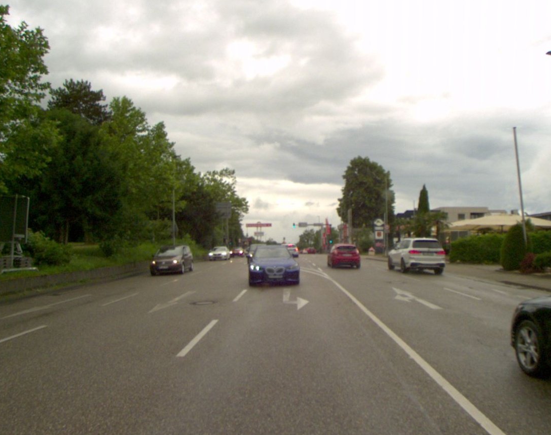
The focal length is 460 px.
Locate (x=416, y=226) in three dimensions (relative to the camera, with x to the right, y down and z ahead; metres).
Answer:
(13.59, 0.94, 43.94)

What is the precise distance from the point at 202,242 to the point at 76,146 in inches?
1373

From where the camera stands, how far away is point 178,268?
24426mm

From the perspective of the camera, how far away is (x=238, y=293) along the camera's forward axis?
15.2m

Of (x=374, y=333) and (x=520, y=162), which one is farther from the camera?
(x=520, y=162)

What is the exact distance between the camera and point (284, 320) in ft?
31.6

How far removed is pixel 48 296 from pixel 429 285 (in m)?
14.0

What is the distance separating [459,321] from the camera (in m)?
9.43

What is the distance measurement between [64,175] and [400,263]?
1693 cm

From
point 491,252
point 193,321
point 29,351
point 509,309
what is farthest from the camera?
point 491,252

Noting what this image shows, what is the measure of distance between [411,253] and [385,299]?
31.0ft

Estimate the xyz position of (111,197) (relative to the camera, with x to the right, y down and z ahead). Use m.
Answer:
(-8.12, -0.93, 23.23)

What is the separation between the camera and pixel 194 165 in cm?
4362

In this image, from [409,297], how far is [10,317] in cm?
1081

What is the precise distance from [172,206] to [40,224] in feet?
73.8

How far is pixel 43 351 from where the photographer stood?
24.8ft

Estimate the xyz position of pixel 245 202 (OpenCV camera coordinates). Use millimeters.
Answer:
(-4454, -2175, 70181)

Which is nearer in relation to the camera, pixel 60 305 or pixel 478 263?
pixel 60 305

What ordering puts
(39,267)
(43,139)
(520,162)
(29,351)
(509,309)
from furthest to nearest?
(520,162) → (39,267) → (43,139) → (509,309) → (29,351)

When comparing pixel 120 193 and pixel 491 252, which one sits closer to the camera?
pixel 120 193

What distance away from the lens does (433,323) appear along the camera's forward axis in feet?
30.1

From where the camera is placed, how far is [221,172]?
72484mm

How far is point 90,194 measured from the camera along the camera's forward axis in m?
23.1
